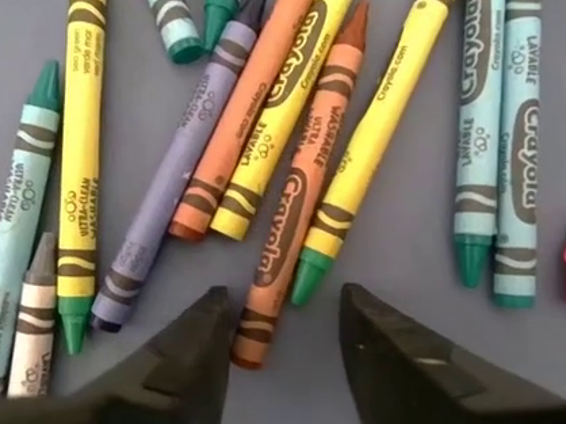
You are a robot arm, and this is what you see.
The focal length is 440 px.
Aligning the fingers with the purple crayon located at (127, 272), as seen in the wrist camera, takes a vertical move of one centimetre up.
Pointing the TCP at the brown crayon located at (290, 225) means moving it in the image up.
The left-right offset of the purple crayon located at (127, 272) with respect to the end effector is four centimetres left.
